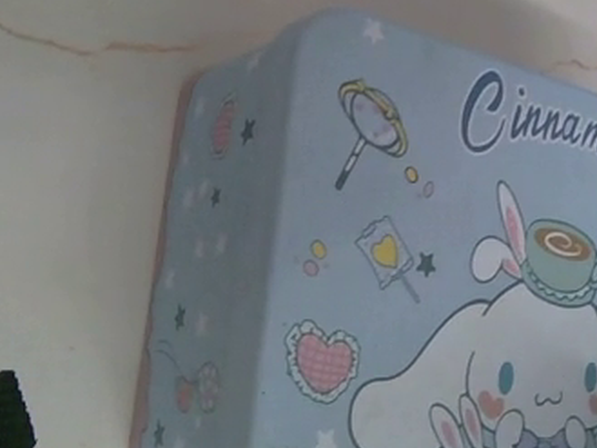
Only counting the approach direction, the light-blue cartoon tin at x=429, y=354 is forward of the fingertip plane by six centimetres.
